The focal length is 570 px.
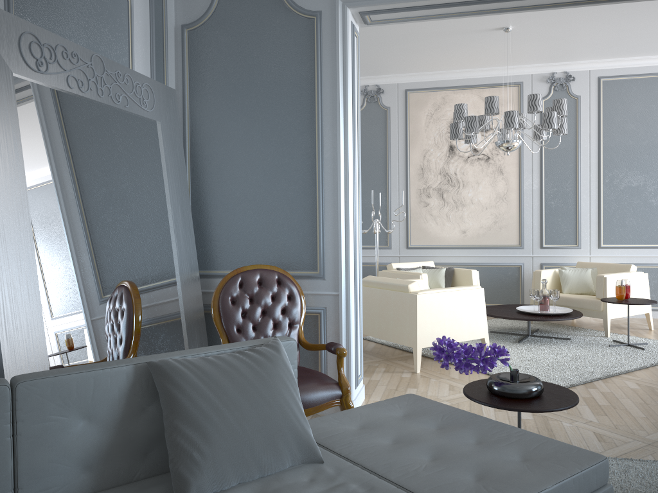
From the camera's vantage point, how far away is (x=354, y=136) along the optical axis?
10.2ft

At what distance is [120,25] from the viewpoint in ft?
8.96

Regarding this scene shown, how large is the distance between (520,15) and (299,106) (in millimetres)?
2627

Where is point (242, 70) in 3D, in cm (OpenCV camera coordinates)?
(-48, -92, 317)

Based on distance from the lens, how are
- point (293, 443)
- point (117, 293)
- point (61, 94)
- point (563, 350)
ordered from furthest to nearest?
point (563, 350), point (117, 293), point (61, 94), point (293, 443)

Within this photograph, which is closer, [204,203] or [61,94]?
[61,94]

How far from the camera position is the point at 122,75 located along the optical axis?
2.65 metres

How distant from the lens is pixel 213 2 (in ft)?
10.4

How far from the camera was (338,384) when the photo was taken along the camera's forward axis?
2.64 m

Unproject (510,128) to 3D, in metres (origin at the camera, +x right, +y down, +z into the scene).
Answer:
(1.46, -0.87, 4.59)

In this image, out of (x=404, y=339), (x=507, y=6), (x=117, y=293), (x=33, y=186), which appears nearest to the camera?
(x=33, y=186)

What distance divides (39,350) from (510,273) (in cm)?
534

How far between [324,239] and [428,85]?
13.2ft

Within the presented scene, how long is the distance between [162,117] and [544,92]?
15.4 ft

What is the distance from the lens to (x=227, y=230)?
10.5ft

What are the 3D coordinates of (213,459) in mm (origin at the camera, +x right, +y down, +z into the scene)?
(-287, 552, 1408)

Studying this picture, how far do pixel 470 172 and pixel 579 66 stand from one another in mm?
1588

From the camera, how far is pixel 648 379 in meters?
3.72

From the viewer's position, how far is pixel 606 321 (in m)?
5.03

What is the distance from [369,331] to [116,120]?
258 cm

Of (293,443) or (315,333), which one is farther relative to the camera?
(315,333)

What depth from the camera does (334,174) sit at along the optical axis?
3062 mm

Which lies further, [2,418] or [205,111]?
[205,111]
